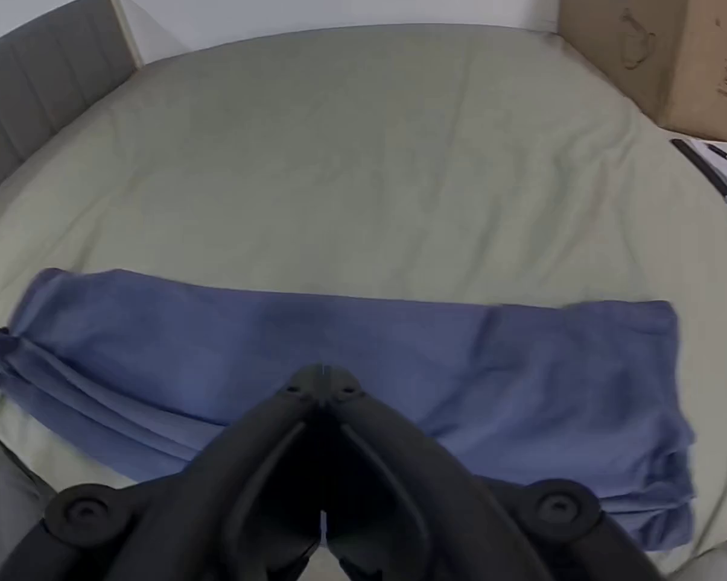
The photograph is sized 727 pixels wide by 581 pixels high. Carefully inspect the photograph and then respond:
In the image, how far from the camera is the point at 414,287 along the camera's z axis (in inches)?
11.15

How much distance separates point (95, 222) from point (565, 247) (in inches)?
22.18

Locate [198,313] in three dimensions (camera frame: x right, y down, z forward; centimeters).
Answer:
(-13.9, 2.4, 27.0)

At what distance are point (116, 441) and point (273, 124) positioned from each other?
0.457 m

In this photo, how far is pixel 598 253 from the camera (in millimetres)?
287

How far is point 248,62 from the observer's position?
68.5 cm

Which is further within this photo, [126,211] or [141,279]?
[126,211]

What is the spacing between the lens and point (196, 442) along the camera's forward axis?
0.204 meters

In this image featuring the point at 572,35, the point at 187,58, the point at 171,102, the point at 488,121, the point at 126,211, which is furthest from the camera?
the point at 187,58

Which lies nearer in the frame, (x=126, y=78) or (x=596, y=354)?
(x=596, y=354)

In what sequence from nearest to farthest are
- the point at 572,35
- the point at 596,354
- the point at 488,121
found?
the point at 596,354
the point at 488,121
the point at 572,35

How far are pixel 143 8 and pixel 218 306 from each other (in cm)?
127.8

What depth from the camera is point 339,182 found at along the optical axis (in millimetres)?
367

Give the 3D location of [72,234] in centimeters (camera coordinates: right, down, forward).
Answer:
(-39.6, -5.9, 35.1)

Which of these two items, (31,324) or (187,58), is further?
(187,58)

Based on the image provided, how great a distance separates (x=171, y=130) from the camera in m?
0.496

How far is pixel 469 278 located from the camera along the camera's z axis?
284 millimetres

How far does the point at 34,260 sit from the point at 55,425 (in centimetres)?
27.8

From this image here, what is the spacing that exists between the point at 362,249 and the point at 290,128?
26.1cm

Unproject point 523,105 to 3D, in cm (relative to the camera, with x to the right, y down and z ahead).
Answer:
(26.5, -27.7, 45.5)

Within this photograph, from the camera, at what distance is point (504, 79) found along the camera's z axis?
516 mm

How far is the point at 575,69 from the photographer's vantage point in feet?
1.822

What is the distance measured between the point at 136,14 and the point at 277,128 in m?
1.053
